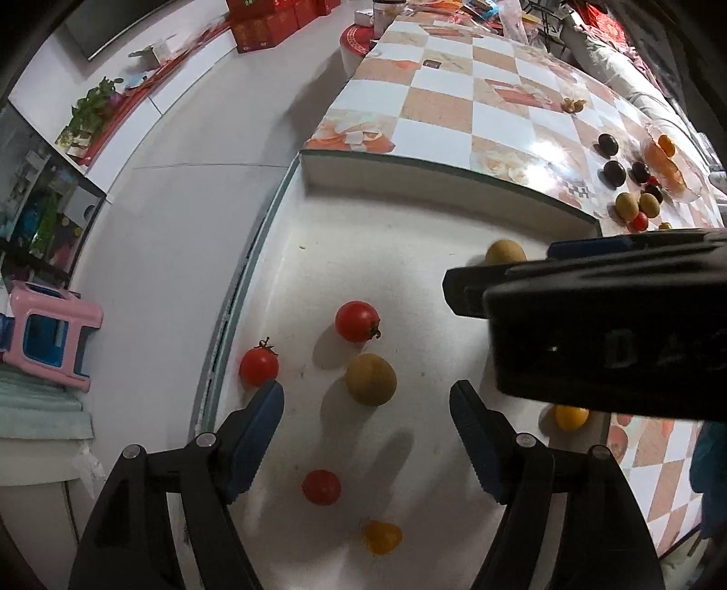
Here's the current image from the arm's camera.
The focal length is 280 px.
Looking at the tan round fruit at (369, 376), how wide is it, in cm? 2.5
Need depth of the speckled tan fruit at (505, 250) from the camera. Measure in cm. 14.0
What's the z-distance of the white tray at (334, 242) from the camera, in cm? 17.1
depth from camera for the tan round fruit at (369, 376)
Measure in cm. 12.8
